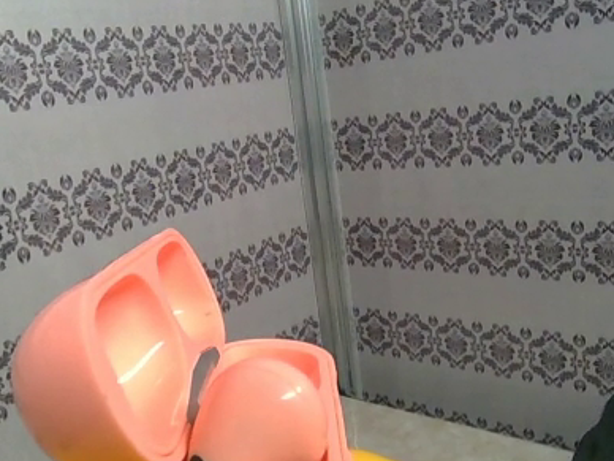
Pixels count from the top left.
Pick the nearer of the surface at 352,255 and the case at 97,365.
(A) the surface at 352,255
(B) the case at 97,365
(B)
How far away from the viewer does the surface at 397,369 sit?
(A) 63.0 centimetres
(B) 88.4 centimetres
(B)
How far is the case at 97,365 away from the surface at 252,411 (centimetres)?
1.8 centimetres
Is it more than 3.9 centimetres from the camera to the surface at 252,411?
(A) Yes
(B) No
(A)
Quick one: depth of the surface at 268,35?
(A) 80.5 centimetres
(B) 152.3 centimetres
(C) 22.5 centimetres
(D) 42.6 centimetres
(A)
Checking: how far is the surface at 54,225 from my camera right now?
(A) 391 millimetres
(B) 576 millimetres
(B)
